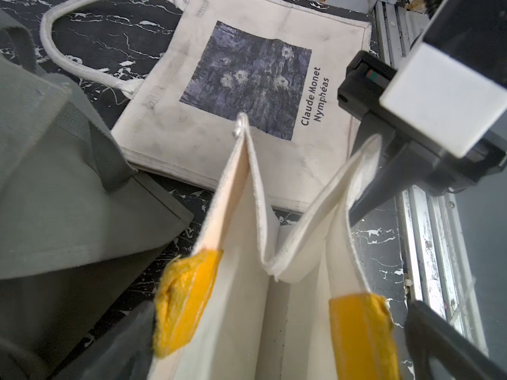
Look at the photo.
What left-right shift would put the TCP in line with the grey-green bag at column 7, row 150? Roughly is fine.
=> 12 centimetres to the left
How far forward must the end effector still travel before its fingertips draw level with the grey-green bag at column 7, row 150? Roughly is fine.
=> about 4 centimetres
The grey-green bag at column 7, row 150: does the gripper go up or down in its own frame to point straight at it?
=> up
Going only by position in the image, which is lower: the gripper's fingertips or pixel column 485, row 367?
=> pixel column 485, row 367
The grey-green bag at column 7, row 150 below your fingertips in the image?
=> no
